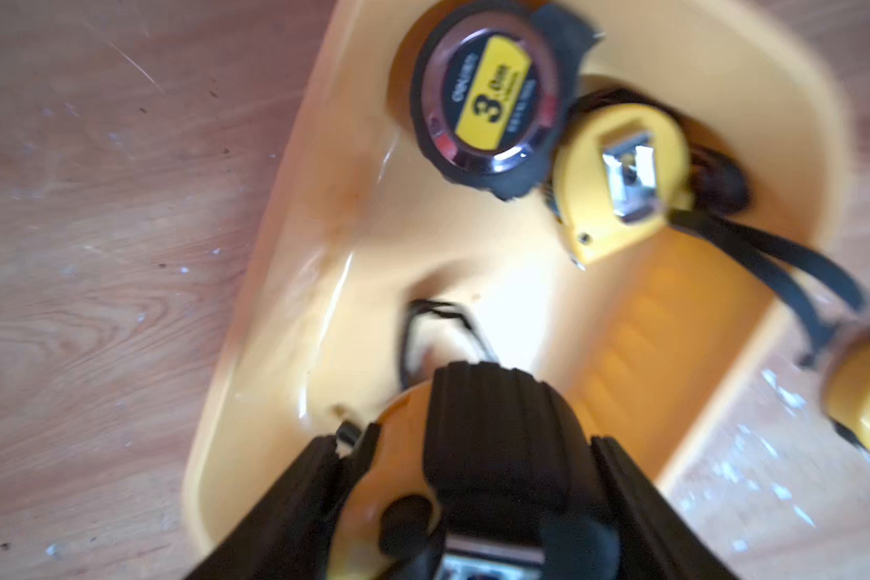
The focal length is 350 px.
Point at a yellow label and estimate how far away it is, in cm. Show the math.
Pixel: (505, 64)
Opposite edges: (471, 85), (516, 101)
Span in pixels = √((516 − 471)² + (101 − 85)²) = 48 px
Physical span ≈ 1.6 cm
Distance from the camera = focal length × physical span / span in pixels = 350 × 1.6 / 48 = 11.7 cm
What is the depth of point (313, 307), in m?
0.176
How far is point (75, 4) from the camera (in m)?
0.141
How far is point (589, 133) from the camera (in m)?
0.141
